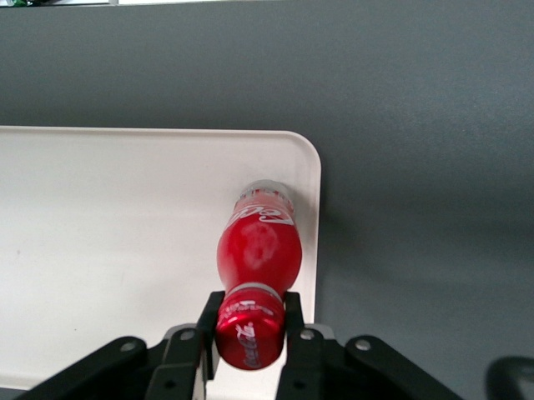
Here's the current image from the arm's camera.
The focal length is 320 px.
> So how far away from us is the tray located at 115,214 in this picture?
31.4 cm
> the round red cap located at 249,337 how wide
2.4 cm
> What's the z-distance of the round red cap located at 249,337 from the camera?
11.4 cm
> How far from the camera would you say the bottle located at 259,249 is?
15.8 cm
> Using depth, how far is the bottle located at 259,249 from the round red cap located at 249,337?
5.1 cm
